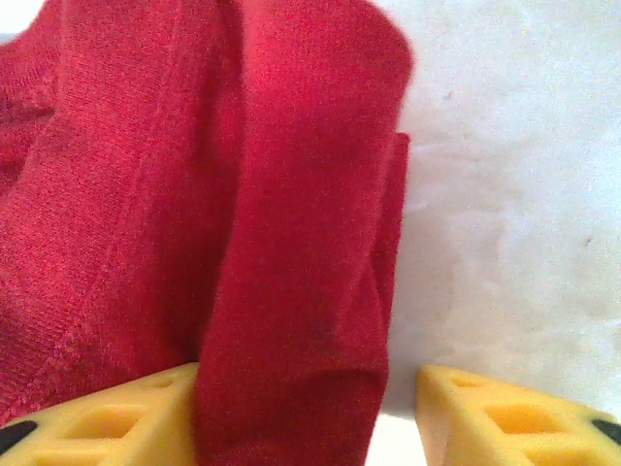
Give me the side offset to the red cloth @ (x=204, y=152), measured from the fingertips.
Left: 2.4 centimetres
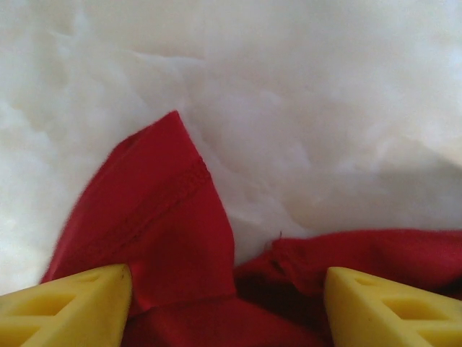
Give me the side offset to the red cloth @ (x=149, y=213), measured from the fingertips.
Left: 2.5 centimetres
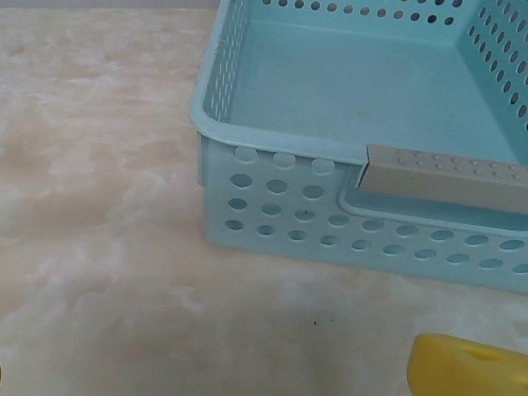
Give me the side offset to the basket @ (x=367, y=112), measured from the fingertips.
Right: 11.8 centimetres
